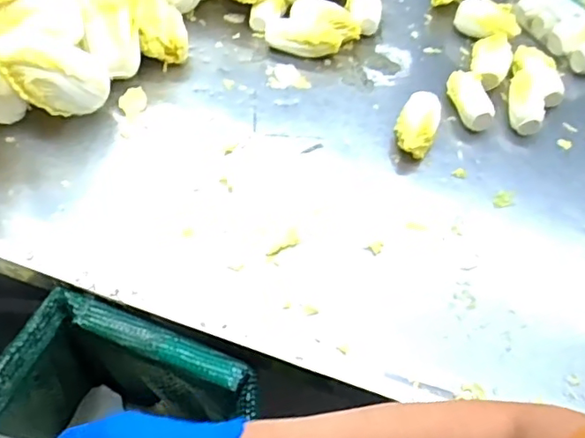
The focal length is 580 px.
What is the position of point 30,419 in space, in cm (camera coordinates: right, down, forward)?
(-28.0, 21.4, 61.7)

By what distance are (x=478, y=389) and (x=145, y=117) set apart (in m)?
0.55

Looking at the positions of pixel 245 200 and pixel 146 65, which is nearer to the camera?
pixel 245 200

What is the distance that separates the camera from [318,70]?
2.883 feet

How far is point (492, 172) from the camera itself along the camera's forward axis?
770 millimetres

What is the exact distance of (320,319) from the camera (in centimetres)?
62.8

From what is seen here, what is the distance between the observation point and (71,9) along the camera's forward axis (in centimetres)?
77.2

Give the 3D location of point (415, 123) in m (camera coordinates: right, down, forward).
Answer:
(0.159, -0.123, 0.751)

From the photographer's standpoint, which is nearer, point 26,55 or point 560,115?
point 26,55

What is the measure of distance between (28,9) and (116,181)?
245mm

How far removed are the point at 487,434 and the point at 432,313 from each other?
0.31 meters

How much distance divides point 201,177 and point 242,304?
0.20 meters

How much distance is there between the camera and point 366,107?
0.84 m

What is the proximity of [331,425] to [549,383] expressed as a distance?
32.9 cm

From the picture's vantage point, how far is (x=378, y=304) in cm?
64.9

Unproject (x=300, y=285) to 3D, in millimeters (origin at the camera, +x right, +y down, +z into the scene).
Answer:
(9, 75, 649)

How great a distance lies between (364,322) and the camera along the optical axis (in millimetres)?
630

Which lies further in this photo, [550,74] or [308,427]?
[550,74]

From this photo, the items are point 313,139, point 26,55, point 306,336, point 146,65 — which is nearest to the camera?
point 306,336

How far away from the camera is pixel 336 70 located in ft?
2.89

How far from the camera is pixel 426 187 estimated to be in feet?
2.54

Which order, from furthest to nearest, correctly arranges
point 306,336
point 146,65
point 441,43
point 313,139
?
point 441,43, point 146,65, point 313,139, point 306,336

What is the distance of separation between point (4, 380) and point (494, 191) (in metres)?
0.61
